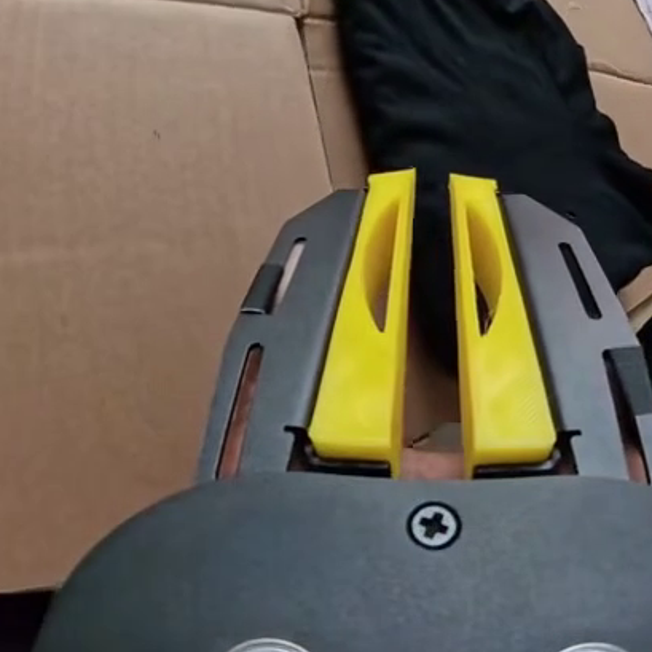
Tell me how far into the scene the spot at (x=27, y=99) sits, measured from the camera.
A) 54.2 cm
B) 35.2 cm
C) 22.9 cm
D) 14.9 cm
C)

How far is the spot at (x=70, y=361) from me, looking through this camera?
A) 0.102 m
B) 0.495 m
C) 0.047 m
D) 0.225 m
D)

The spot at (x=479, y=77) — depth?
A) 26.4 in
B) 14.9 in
B)

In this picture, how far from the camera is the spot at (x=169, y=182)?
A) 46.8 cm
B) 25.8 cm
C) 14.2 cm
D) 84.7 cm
B)

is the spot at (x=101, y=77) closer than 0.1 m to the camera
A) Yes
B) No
B)

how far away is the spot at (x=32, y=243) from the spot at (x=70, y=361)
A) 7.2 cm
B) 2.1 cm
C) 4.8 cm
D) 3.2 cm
A)

